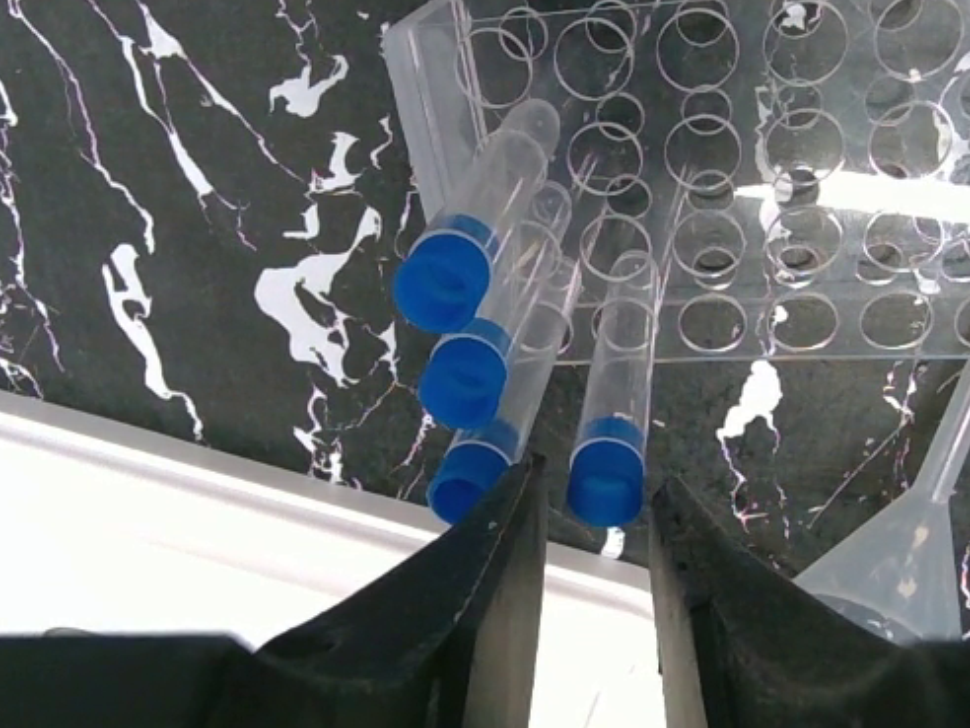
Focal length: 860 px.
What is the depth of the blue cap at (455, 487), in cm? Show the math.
True size ≈ 1.5 cm
Edges: (435, 514), (488, 445)
Size in the image = √((488 − 435)² + (514 − 445)²) = 87 px
Distance = focal length × true size / size in the image = 860 × 1.5 / 87 = 14.8 cm
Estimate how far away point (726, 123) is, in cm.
18.7
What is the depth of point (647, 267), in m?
0.201
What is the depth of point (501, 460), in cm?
14.3
